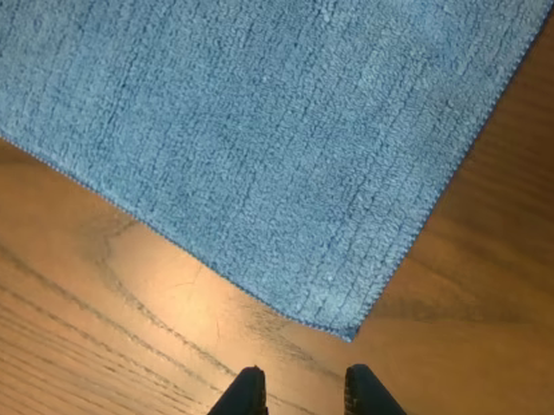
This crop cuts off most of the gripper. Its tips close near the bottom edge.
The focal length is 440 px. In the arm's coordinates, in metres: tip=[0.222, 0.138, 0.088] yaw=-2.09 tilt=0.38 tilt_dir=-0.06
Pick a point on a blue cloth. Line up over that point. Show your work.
Blue cloth: at (266, 121)
Going straight down, the gripper lands at: (340, 297)
Gap right in the image ≈ -0.033 m
Gap up in the image ≈ 0.078 m
Image right, in the arm's axes = (cos(yaw), sin(yaw)) = (cos(-2.09), sin(-2.09)) = (-0.496, -0.868)
Image up, in the arm's axes = (-sin(yaw), cos(yaw)) = (0.868, -0.496)
Move = gap right × image right + gap up × image up = -0.033 × (-0.496, -0.868) + 0.078 × (0.868, -0.496) = (0.084, -0.010) m
Goal = tip + move = (0.222, 0.138) + (0.084, -0.010) = (0.306, 0.128) m
Length of the move = √(0.084² + (-0.010)²) = 0.085 m
Lined up before the move (within 0.02 m)? 0.085 ≥ 0.02, so no
